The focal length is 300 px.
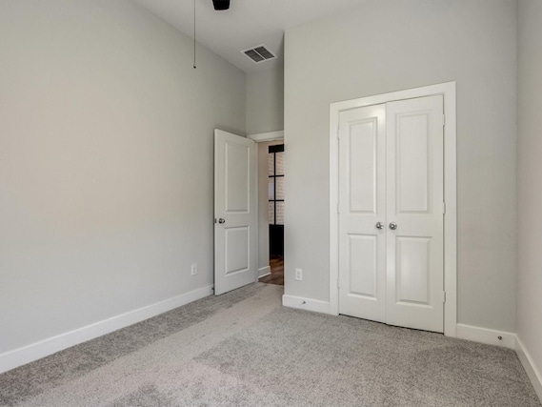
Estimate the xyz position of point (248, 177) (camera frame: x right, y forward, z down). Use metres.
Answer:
(-0.31, 4.15, -0.35)

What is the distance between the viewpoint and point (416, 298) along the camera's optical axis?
2586 mm

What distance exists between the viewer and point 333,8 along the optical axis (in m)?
2.91

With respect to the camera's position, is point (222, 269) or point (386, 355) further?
point (222, 269)

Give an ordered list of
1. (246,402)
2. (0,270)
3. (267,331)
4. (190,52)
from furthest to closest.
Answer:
(190,52) > (267,331) > (0,270) > (246,402)

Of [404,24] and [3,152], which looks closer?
[3,152]

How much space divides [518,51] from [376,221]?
1626mm

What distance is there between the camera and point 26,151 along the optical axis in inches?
83.5

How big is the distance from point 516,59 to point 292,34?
2025mm

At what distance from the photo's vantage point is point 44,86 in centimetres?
223

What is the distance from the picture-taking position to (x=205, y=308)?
318cm

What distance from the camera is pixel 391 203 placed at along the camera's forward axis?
2.68 m

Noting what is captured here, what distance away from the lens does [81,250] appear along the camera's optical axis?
2432 millimetres

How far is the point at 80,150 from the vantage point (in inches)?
95.9

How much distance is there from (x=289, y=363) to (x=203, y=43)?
347cm

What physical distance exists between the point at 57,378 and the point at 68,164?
1482 millimetres

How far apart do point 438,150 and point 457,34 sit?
3.06 ft

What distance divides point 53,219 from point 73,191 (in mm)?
258

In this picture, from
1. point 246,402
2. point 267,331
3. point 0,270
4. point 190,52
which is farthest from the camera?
point 190,52

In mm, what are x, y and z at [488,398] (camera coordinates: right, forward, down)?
(1192, 1652, 1072)

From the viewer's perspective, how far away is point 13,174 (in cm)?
206

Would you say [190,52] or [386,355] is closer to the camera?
[386,355]

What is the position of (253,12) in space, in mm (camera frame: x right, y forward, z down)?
(-169, 2983, -1871)
